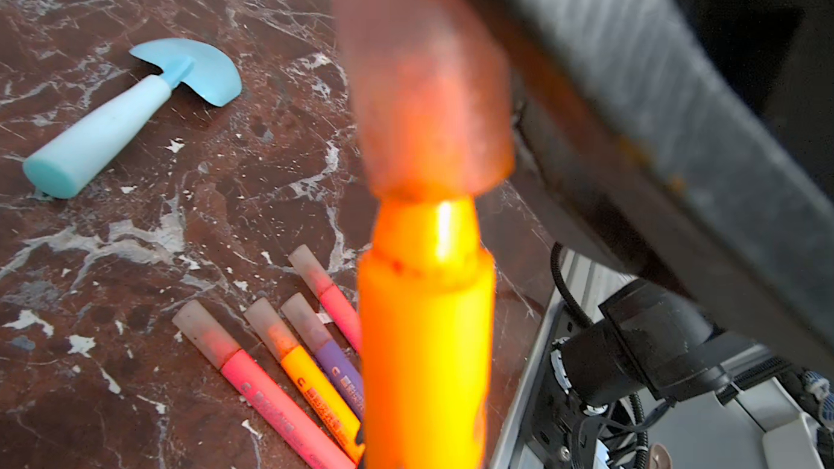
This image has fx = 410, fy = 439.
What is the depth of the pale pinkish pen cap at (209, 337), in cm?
21.4
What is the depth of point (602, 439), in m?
0.38
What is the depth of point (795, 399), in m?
0.58
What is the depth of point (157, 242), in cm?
24.3
